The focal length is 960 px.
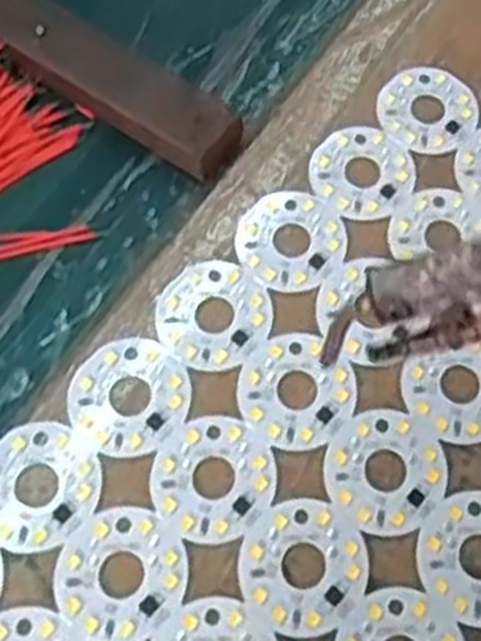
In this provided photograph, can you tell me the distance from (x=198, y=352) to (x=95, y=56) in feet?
0.311

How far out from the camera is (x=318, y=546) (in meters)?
0.242

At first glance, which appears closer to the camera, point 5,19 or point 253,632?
point 253,632

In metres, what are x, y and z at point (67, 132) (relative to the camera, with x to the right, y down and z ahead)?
(-0.052, -0.057, 0.289)

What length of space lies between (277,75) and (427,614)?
0.534ft

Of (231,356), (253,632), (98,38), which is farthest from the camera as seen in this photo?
(98,38)

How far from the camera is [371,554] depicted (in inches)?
9.48

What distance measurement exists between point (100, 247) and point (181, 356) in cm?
4.2

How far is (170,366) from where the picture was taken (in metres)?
0.259

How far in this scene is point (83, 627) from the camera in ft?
0.781

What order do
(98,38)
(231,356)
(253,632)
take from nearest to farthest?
(253,632)
(231,356)
(98,38)

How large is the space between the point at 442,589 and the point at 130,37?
0.191 meters

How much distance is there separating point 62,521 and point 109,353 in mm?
43

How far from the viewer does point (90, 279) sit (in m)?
0.275

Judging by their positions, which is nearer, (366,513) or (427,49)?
(366,513)

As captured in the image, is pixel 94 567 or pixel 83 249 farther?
pixel 83 249

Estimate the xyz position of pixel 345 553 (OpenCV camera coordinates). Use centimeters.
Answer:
(2.6, 5.6, 24.1)

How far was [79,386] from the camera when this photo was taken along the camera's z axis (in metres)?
0.258

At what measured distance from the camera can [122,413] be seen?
25.6cm

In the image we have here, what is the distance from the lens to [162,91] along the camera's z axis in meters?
0.276

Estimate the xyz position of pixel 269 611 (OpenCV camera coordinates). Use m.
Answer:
(0.007, 0.068, 0.237)

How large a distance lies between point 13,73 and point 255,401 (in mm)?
129

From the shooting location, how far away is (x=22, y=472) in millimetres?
252
